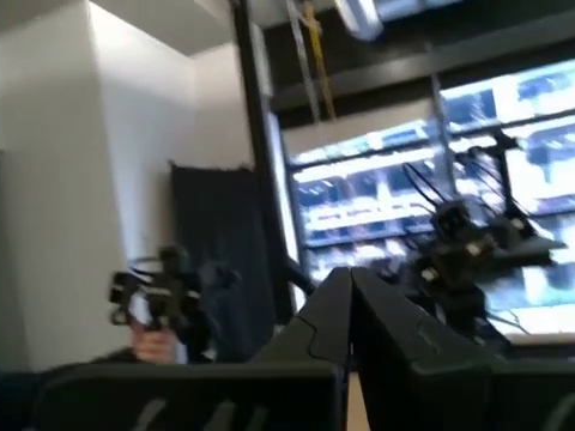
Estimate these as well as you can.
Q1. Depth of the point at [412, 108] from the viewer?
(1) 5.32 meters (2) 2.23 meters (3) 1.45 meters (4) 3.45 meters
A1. 4

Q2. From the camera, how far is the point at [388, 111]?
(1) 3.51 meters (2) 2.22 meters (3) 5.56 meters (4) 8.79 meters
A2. 1

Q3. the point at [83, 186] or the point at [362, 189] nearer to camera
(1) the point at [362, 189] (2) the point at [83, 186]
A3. 2

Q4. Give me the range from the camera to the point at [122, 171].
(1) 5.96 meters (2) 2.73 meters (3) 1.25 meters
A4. 2

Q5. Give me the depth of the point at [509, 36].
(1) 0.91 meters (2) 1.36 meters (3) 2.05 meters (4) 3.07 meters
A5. 4

